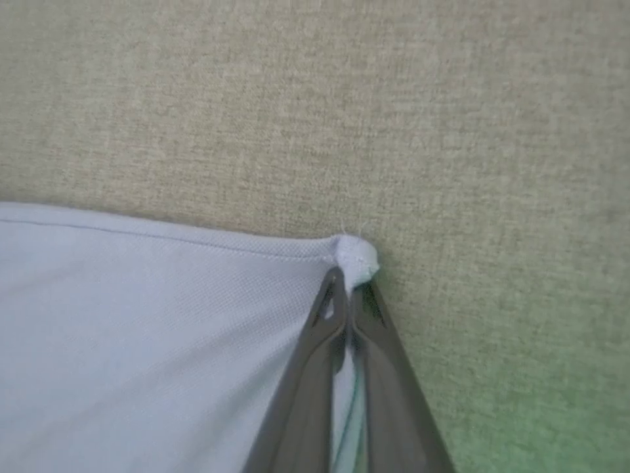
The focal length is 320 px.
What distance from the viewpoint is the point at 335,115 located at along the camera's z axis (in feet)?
0.342

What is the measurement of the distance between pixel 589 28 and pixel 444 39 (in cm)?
4.2

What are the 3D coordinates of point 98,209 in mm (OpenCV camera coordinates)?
(-83, -10, 132)

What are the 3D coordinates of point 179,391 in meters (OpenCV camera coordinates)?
(-0.045, 0.052, 0.112)

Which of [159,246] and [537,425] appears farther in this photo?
[159,246]

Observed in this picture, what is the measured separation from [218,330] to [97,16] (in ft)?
0.482

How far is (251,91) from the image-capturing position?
0.115 m

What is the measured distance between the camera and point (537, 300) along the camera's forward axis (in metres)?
0.081

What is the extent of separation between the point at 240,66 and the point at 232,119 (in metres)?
0.020

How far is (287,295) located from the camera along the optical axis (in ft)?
0.343

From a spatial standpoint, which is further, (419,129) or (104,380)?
(104,380)

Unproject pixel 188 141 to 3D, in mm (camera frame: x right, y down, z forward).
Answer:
(-45, -34, 121)

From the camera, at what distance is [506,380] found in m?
0.082

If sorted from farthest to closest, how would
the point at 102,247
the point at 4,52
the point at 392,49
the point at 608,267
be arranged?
the point at 4,52 > the point at 102,247 > the point at 392,49 > the point at 608,267

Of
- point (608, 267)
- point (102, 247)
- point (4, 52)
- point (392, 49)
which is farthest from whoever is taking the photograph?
point (4, 52)

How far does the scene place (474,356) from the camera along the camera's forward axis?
85 millimetres

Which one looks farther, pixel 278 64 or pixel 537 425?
pixel 278 64

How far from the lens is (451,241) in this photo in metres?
0.090

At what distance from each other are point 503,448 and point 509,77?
105 millimetres

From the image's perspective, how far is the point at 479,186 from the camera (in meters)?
0.089

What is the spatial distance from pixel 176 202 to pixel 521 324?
118 mm

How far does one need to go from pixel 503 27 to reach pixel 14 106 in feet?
0.674

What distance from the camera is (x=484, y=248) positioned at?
8.7cm
